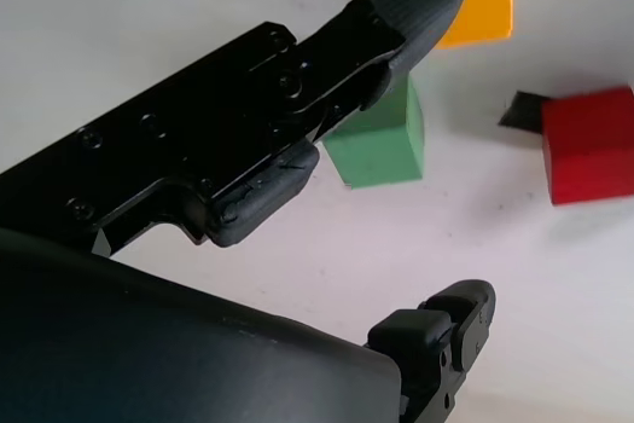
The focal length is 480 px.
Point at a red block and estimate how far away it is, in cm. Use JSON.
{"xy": [597, 143], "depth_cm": 25.5}
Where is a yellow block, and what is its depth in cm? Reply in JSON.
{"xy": [484, 19], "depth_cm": 19.6}
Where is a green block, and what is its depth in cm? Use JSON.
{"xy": [377, 149], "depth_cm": 26.4}
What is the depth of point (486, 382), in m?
0.721
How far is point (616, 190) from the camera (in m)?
0.272
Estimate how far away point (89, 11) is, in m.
0.261
